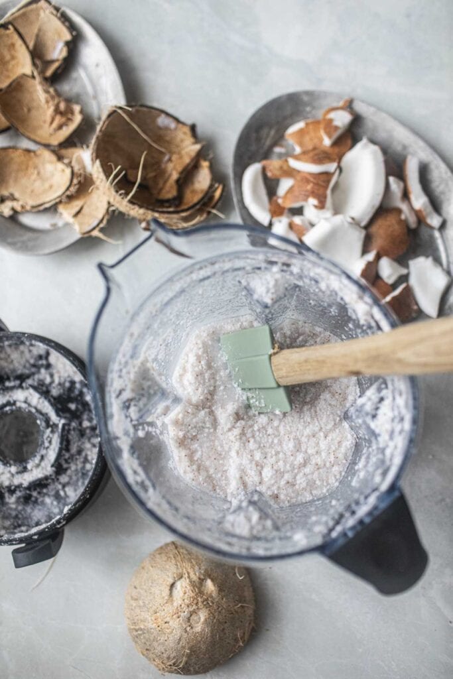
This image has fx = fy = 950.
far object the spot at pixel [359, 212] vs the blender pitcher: the spot at pixel [359, 212]
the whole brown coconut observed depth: 0.686 m
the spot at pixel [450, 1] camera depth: 0.750 m
